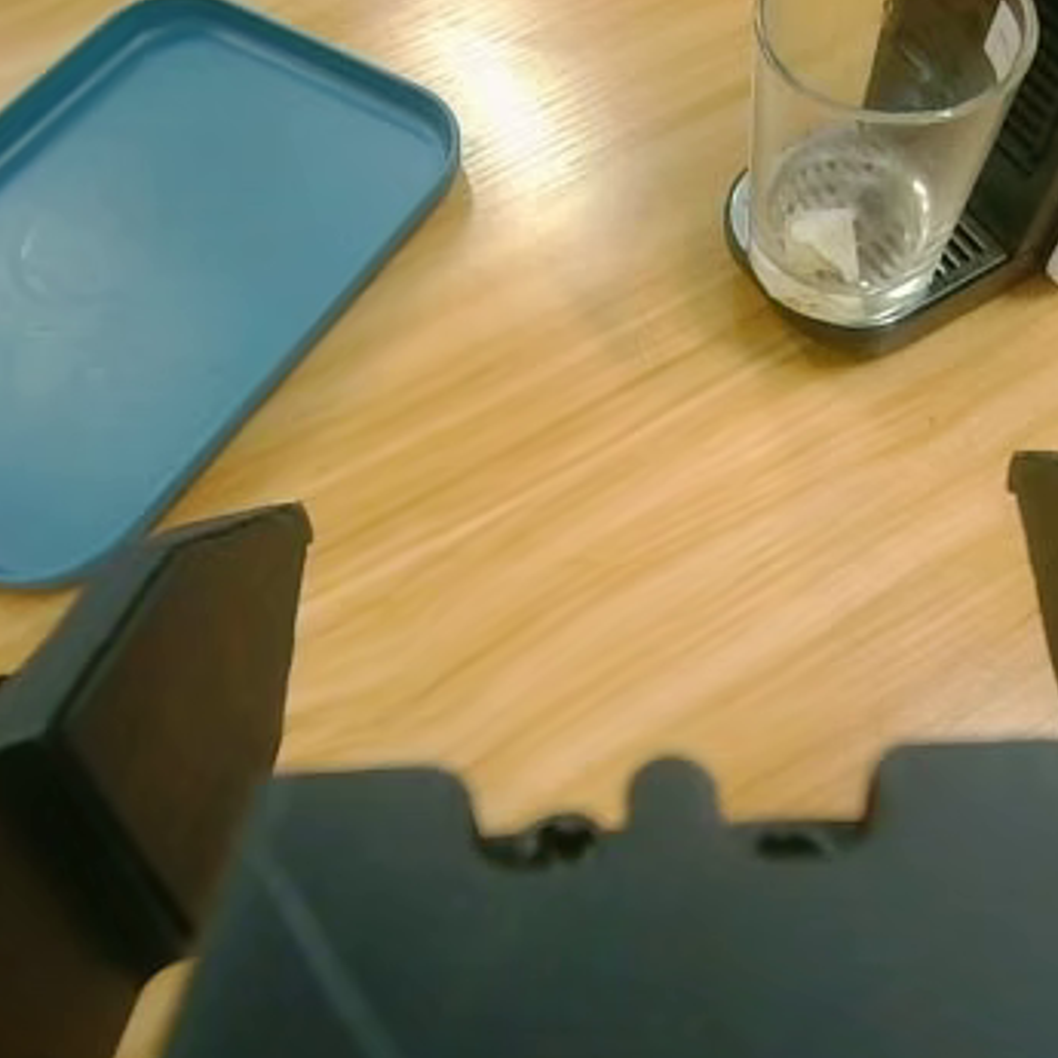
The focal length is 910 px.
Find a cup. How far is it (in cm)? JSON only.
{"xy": [897, 32], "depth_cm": 27.4}
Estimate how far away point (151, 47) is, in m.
0.376
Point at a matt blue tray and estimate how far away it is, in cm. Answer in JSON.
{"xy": [59, 323], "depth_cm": 32.6}
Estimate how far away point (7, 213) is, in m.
0.344
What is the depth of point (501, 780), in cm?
26.9
